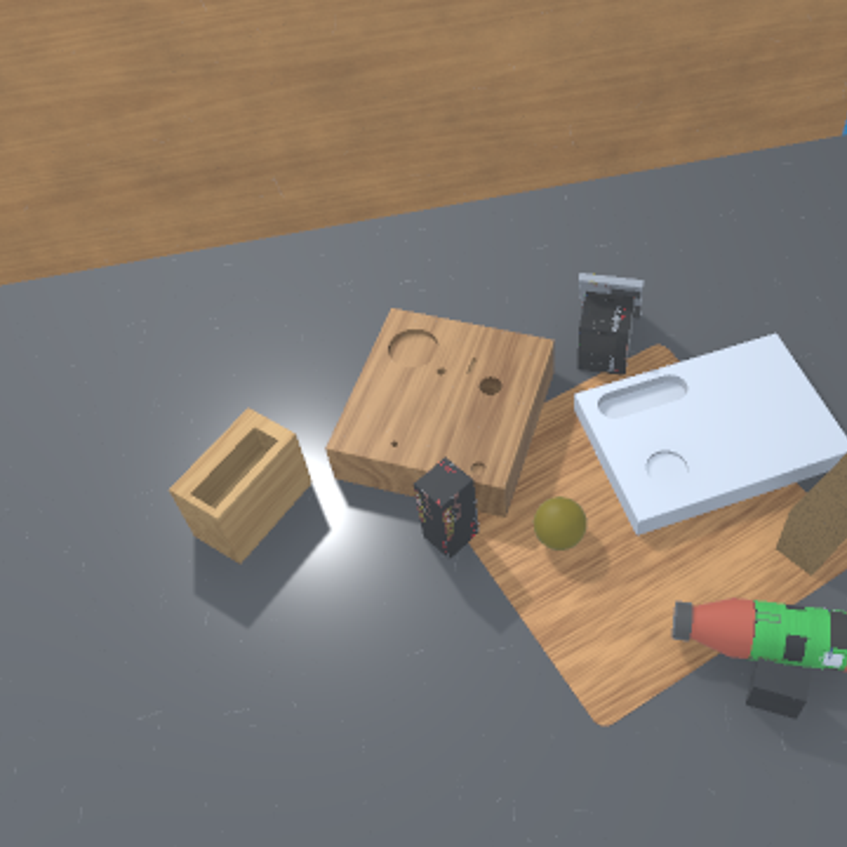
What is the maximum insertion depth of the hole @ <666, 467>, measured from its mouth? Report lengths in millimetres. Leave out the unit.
4
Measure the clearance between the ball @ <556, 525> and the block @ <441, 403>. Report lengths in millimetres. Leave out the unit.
28
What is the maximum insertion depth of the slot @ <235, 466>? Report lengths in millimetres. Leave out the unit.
34
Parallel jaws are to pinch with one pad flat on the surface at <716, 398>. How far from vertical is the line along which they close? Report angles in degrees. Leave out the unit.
0
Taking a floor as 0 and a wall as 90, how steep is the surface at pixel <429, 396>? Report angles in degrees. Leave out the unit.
0
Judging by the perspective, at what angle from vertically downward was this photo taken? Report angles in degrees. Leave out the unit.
37
